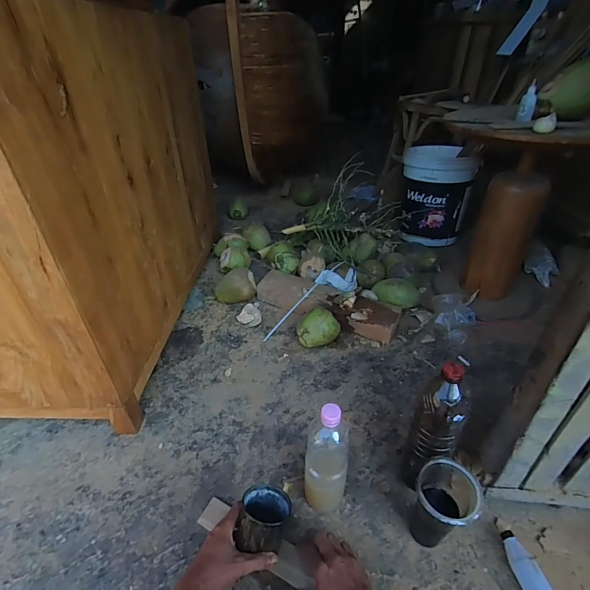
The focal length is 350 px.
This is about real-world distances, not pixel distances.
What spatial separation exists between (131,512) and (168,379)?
329 mm

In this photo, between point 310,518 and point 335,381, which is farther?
point 335,381

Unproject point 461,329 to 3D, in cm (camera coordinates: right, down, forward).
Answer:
(49.4, 10.4, 102.8)

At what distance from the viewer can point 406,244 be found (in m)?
1.330

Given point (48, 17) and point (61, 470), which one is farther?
point (61, 470)

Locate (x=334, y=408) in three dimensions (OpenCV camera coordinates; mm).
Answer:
(63, 181, 553)

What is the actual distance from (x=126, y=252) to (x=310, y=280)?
62.0 cm

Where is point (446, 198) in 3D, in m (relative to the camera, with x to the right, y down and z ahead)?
(0.592, -0.378, 1.351)

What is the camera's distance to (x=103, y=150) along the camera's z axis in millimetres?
663

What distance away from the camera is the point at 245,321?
42.90 inches

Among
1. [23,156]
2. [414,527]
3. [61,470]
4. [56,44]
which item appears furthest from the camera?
[61,470]

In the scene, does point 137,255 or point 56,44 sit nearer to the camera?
point 56,44

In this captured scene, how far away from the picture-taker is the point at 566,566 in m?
0.583

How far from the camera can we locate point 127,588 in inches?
22.91

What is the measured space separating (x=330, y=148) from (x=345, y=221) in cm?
131.1

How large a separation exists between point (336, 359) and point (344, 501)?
1.225 feet

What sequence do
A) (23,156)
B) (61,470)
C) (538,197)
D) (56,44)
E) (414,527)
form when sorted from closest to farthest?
(23,156), (56,44), (414,527), (61,470), (538,197)

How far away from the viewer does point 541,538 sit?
0.616 meters

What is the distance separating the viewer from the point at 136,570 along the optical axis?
0.600 metres

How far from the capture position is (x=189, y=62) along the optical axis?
1112 mm

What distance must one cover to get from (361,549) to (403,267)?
824mm

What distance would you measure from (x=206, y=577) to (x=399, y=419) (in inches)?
20.08

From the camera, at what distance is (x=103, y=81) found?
0.661 meters
